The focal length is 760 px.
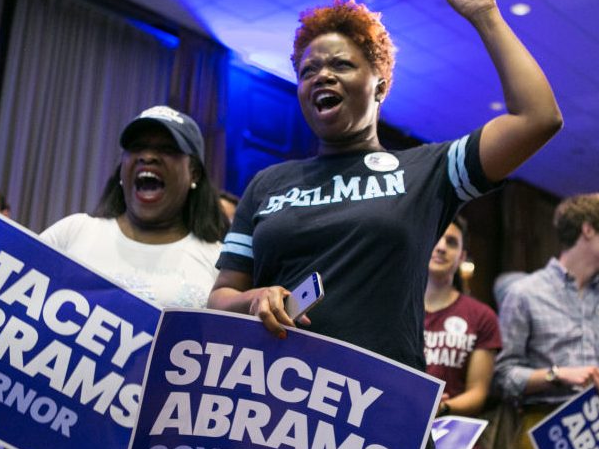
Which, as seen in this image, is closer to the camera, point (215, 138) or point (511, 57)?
point (511, 57)

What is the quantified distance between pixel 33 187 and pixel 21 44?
1125 millimetres

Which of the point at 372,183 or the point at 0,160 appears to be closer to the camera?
the point at 372,183

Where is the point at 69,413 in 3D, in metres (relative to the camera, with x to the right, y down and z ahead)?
(-0.43, 0.35, 1.45)

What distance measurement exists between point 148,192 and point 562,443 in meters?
1.48

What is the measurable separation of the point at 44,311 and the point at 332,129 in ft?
2.16

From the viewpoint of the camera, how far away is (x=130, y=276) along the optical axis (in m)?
1.76

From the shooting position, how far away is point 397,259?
1.20 meters

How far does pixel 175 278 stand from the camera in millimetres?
1768

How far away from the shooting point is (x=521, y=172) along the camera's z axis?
10.1 m

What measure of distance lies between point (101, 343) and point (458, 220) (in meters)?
2.09

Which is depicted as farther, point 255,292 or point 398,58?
point 398,58

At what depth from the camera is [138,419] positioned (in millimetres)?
1238

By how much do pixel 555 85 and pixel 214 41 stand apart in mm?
3247

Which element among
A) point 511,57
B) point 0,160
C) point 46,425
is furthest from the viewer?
point 0,160

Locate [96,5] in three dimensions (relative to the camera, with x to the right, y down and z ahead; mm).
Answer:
(-1687, -1829, 6597)

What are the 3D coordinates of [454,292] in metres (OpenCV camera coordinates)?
(0.62, 0.27, 3.03)

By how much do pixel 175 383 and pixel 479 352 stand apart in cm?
182

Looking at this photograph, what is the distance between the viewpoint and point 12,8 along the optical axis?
6.24 m

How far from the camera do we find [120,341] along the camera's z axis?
59.1 inches

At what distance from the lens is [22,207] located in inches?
241

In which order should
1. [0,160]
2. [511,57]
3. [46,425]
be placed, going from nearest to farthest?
[511,57], [46,425], [0,160]

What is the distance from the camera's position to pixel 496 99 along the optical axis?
7.81 meters
